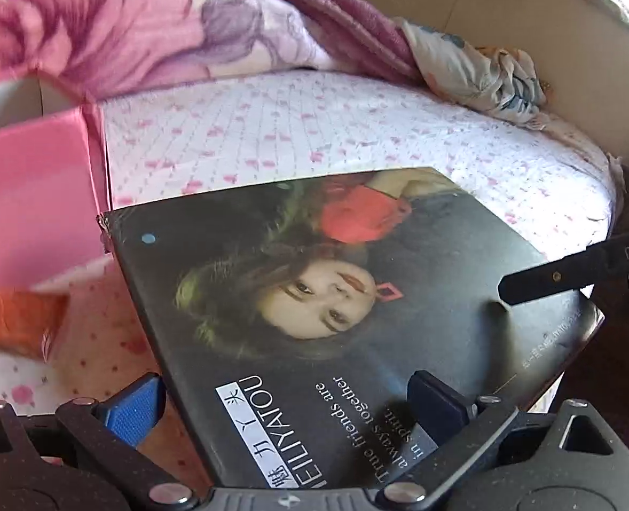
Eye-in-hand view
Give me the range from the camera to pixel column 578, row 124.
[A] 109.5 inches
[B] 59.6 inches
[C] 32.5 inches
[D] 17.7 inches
C
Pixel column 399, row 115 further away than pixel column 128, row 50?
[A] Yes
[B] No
A
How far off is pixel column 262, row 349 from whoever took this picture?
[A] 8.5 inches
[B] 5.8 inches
B
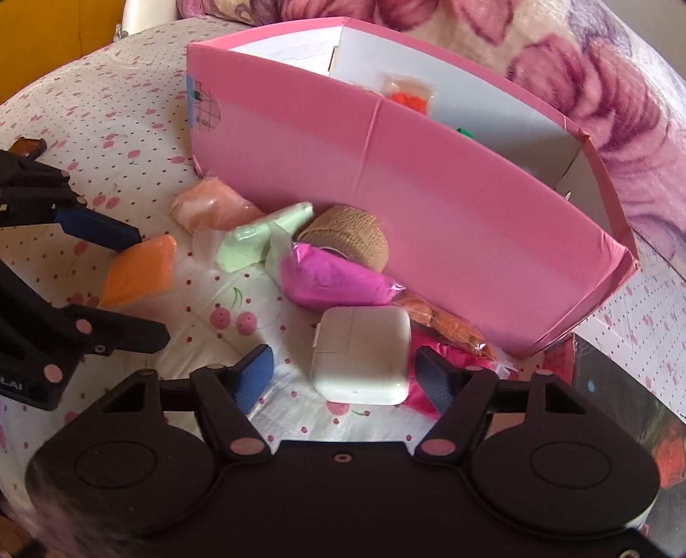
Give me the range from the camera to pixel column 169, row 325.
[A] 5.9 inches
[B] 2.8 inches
A
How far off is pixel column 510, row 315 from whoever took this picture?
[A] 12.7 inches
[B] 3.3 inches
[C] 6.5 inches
C
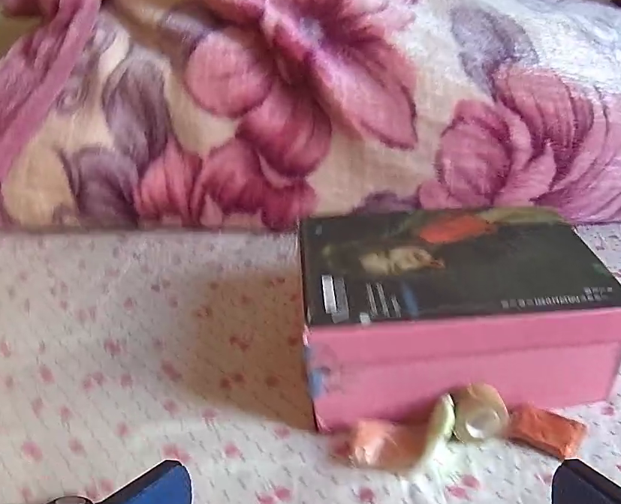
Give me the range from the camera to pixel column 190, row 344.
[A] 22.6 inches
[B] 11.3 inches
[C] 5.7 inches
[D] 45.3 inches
A
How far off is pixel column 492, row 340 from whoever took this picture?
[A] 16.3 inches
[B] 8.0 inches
A
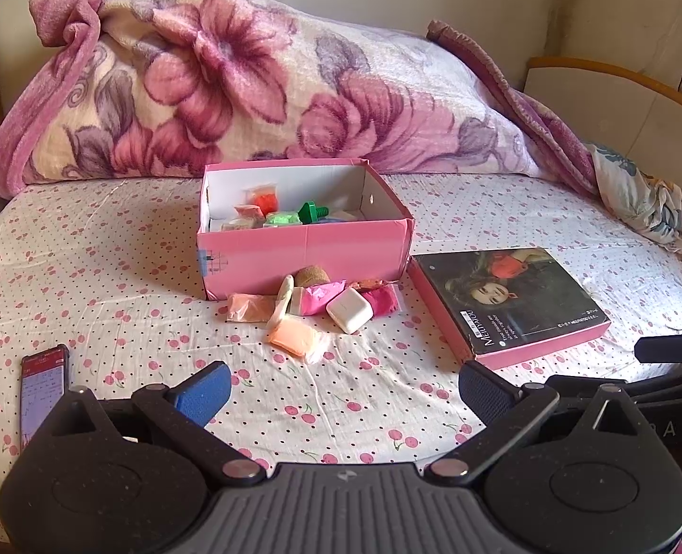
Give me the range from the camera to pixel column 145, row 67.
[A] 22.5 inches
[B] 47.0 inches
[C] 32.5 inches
A
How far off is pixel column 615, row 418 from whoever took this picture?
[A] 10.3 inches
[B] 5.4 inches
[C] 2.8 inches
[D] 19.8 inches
C
